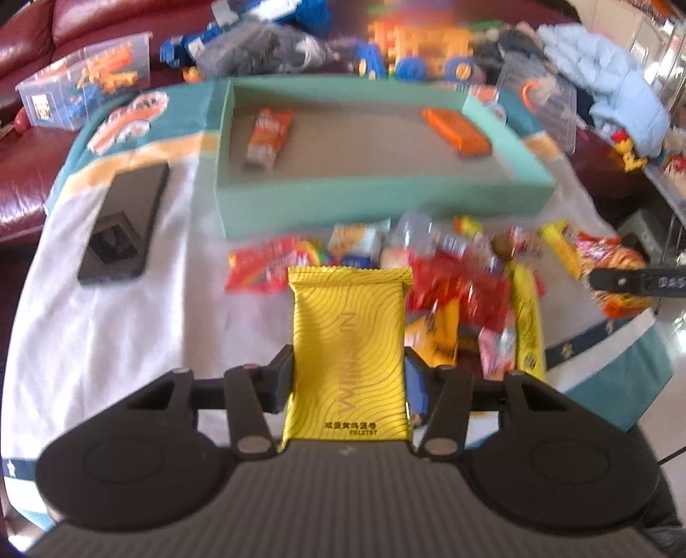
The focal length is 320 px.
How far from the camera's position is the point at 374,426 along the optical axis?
11.5 cm

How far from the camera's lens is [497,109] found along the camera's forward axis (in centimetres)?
51.4

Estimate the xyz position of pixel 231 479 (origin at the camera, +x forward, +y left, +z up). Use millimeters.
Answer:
(48, 21, -38)

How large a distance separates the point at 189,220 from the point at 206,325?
0.115m

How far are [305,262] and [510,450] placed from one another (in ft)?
0.666

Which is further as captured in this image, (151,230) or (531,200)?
(531,200)

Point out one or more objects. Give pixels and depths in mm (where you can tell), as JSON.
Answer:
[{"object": "pale blue puffy coat", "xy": [600, 72]}, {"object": "flat black phone", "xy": [124, 223], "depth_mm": 262}]

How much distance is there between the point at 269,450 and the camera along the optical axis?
0.192 ft

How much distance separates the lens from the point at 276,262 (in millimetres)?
239

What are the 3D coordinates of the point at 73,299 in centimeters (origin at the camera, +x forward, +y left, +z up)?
(21.8, 25.7, -2.2)

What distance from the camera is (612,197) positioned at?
34.35 inches

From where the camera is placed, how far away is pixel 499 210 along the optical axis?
337mm

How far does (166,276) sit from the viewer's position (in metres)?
0.245

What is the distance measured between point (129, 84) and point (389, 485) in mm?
863

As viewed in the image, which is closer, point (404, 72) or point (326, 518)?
point (326, 518)

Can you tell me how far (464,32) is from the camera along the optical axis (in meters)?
0.516

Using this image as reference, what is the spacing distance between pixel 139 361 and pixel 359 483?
22.3 centimetres

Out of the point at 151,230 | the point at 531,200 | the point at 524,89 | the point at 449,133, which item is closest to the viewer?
the point at 151,230
